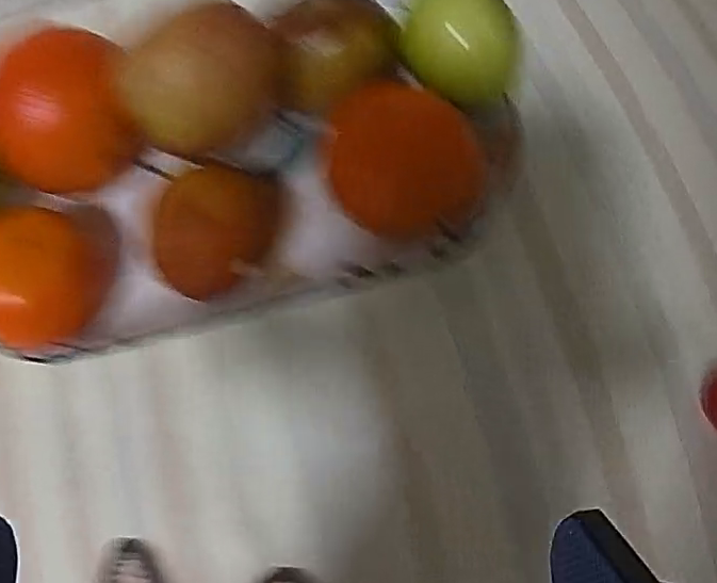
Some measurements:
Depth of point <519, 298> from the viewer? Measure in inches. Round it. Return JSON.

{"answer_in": 11}

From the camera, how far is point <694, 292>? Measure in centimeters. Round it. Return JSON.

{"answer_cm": 28}

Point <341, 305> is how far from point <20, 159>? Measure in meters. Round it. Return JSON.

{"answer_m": 0.16}

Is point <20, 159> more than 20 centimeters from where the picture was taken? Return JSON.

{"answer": true}

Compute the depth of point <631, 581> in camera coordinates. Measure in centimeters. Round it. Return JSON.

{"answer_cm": 8}

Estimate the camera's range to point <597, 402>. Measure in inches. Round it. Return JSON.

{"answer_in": 11}

